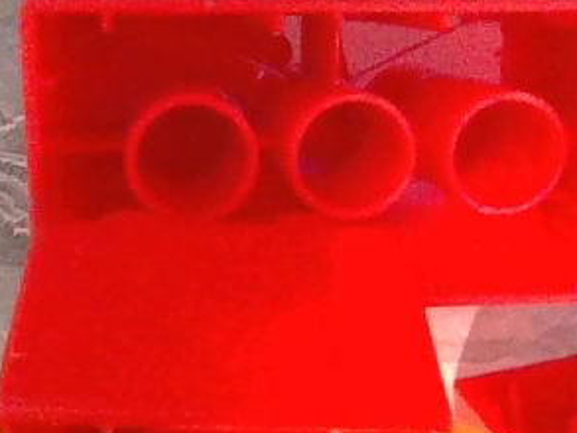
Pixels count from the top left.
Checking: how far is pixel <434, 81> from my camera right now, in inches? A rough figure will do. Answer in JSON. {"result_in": 3}
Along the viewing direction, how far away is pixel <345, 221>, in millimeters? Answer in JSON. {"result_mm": 74}
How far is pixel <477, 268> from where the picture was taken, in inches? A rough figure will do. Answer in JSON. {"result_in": 3}
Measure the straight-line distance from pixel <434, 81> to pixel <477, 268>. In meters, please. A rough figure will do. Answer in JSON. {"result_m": 0.02}
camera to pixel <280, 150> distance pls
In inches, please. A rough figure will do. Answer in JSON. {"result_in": 3}
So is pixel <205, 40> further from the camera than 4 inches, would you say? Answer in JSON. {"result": false}
